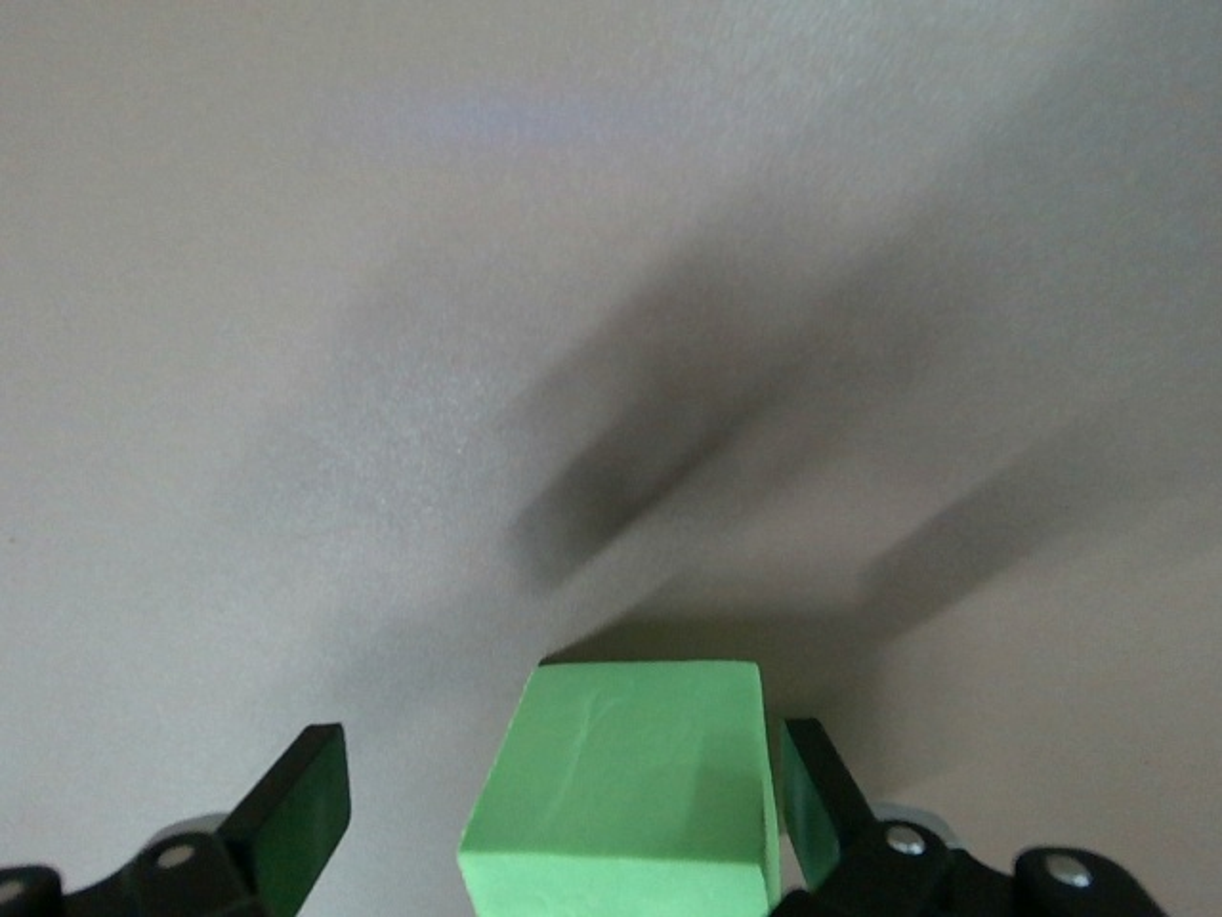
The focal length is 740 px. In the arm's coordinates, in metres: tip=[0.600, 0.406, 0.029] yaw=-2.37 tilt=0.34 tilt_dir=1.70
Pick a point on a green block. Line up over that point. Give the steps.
Green block: at (631, 782)
Where the gripper would land: (597, 646)
Gap right in the picture ≈ 0.016 m
Gap up in the picture ≈ -0.003 m
Picture right, in the arm's axes = (cos(yaw), sin(yaw)) = (cos(-2.37), sin(-2.37)) = (-0.717, -0.697)
Picture up, in the arm's axes = (-sin(yaw), cos(yaw)) = (0.697, -0.717)
Move = gap right * picture right + gap up * picture up = 0.016 * (-0.717, -0.697) + (-0.003) * (0.697, -0.717) = (-0.014, -0.009) m
Goal = tip + move = (0.600, 0.406) + (-0.014, -0.009) = (0.586, 0.397) m
Length of the move = sqrt((-0.014)^2 + (-0.009)^2) = 0.017 m
Lined up already (within 0.02 m)? 0.017 < 0.02, so yes
